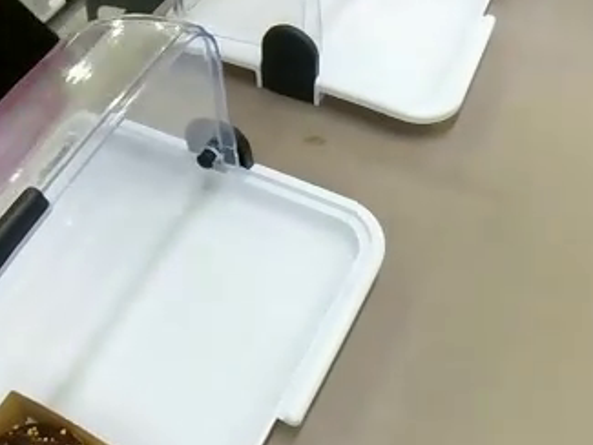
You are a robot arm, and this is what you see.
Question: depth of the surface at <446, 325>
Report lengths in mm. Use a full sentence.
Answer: In this image, the depth of the surface at <446, 325> is roughly 482 mm.

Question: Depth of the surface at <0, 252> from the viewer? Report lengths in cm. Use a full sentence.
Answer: The camera sees the surface at <0, 252> at a depth of 28.6 cm.

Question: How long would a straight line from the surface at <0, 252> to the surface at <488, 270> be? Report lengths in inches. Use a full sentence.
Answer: The real-world distance between the surface at <0, 252> and the surface at <488, 270> is approximately 14.5 in.

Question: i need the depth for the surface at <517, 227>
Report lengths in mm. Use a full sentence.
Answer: In camera coordinates, the surface at <517, 227> has a depth of 534 mm.

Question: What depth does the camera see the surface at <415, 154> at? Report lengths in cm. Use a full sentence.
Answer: In this image, the depth of the surface at <415, 154> is roughly 57.7 cm.

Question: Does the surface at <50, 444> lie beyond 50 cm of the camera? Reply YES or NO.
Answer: NO

